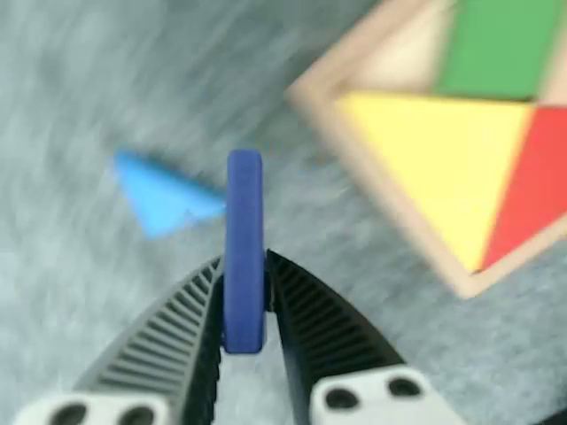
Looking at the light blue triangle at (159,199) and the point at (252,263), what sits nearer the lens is the point at (252,263).
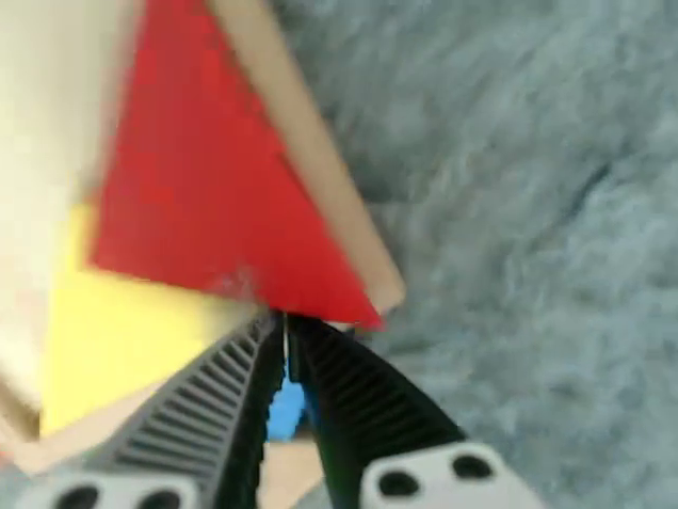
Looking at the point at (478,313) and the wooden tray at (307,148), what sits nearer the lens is the wooden tray at (307,148).
